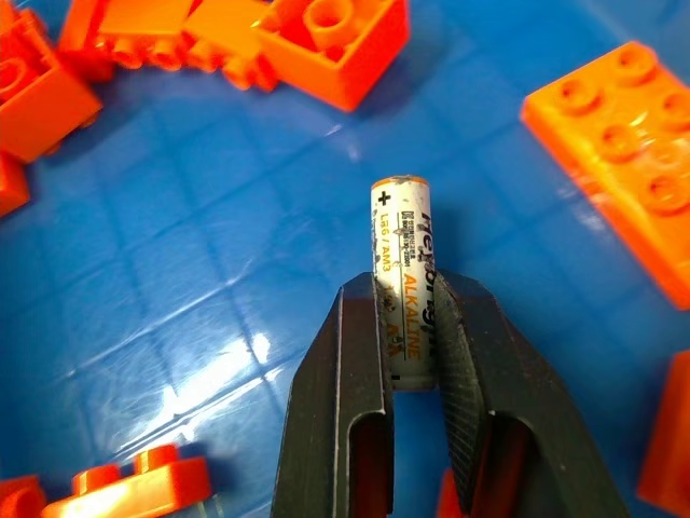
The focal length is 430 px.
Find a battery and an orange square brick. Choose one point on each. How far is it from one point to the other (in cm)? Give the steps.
Battery: pixel (401, 207), depth ~ 10.0 cm
Orange square brick: pixel (611, 121), depth ~ 10.3 cm
Offset in the image plane ~ 5.6 cm
Depth offset = 10.3 - 10.0 = 0.3 cm
Distance = sqrt(offset in the image plane**2 + depth offset**2) = sqrt(5.6**2 + 0.3**2) = 5.6 cm
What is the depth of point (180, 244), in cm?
12.9
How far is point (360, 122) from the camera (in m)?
0.129
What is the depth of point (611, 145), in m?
0.102
